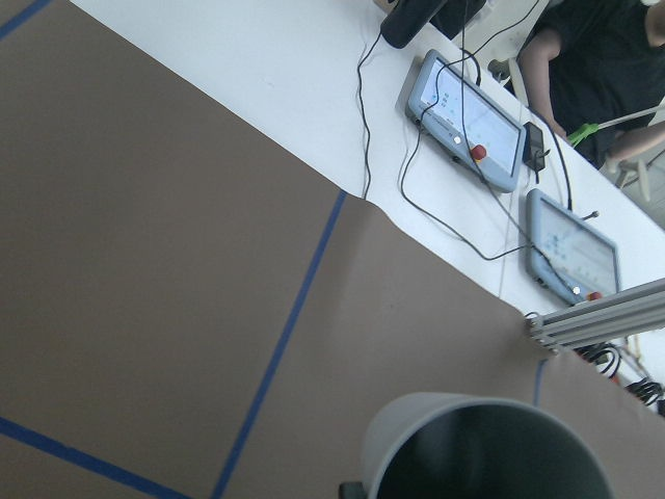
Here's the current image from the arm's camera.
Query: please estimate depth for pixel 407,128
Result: About 93.8 cm.
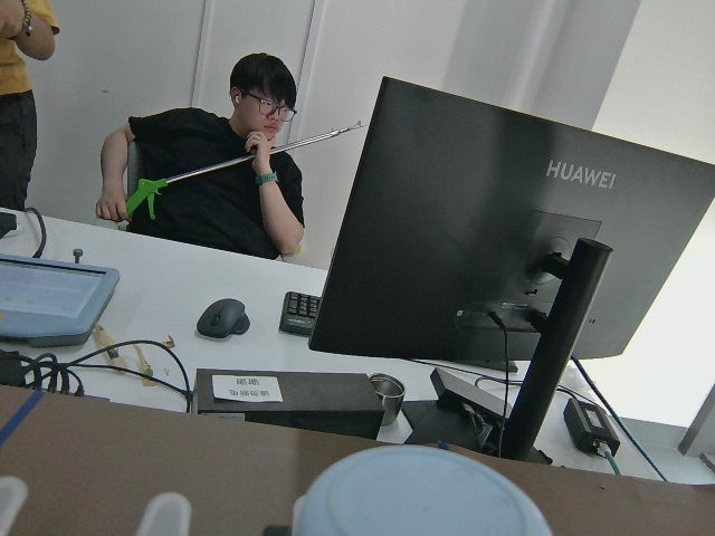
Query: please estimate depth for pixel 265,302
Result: About 98.3 cm.
